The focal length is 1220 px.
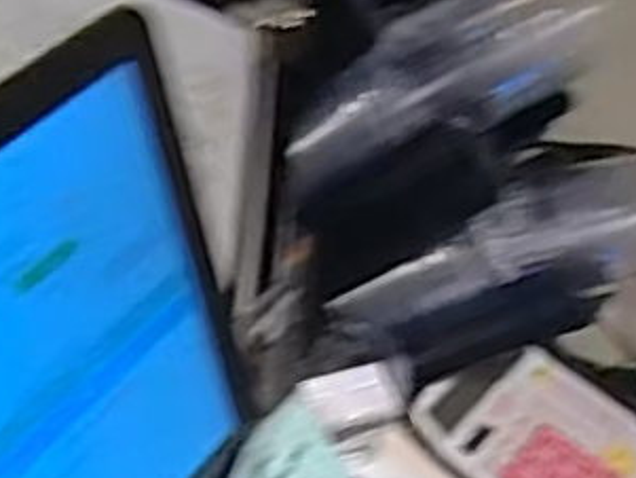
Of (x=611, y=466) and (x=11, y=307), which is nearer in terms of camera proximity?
(x=11, y=307)

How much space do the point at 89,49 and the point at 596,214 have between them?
329mm

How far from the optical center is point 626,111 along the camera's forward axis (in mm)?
793

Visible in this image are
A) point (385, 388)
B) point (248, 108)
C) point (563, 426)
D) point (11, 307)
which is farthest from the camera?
point (563, 426)

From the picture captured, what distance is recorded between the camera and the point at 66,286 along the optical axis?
448 mm

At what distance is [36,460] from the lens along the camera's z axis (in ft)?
1.479

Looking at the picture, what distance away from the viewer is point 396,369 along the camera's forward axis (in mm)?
736

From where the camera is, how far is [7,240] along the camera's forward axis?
0.421 meters

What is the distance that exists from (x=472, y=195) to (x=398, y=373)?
117mm

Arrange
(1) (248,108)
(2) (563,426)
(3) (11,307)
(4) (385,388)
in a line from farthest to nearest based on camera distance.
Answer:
(2) (563,426), (4) (385,388), (1) (248,108), (3) (11,307)

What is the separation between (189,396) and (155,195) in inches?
3.80

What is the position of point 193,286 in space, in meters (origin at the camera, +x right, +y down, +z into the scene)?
(-0.051, 0.020, 0.504)

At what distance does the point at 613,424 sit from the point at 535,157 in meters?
0.192

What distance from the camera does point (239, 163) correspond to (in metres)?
0.670

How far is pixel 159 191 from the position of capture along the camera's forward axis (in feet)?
1.569

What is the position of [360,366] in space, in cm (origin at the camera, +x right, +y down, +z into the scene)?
(2.7, 8.1, 77.2)

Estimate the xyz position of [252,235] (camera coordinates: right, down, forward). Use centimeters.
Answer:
(-3.7, -0.2, 69.4)

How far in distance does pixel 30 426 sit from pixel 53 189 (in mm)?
87

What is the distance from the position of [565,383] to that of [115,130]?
0.465 meters

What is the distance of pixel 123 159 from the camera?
46.0 cm

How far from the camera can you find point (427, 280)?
0.727 m

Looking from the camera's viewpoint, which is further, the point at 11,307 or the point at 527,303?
the point at 527,303

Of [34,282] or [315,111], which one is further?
[315,111]
